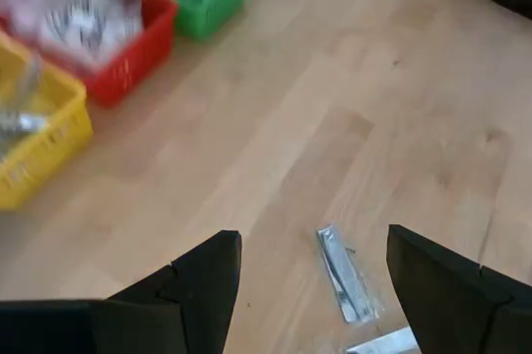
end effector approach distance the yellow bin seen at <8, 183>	112 mm
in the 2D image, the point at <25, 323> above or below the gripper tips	below
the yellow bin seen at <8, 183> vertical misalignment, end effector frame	down by 23 mm
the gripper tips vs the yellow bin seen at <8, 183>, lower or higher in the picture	lower
